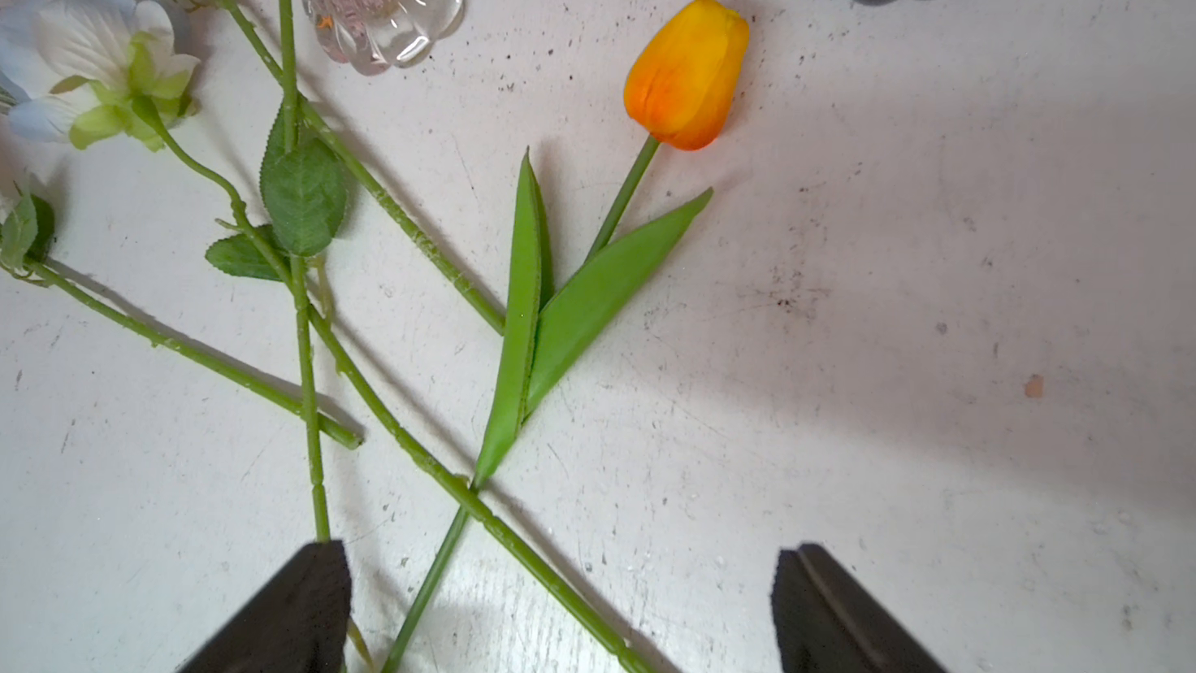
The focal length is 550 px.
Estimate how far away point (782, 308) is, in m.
0.18
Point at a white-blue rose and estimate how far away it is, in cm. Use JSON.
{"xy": [86, 54], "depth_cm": 25.1}
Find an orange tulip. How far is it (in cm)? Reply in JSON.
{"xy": [682, 81], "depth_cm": 17.4}
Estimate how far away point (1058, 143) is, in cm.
16.4
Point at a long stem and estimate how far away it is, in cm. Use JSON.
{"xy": [48, 271], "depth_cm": 30.8}
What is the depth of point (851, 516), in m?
0.17
